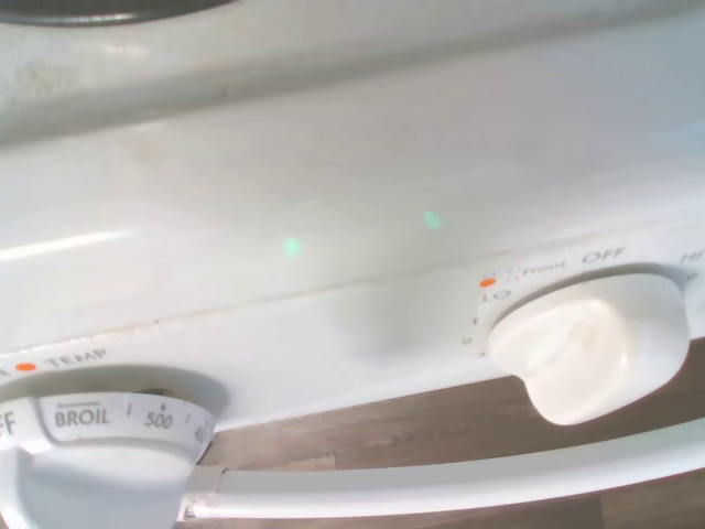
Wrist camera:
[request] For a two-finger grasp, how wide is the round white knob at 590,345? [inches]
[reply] 1.8 inches.
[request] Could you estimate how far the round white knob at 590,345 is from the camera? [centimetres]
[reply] 15.4 centimetres.
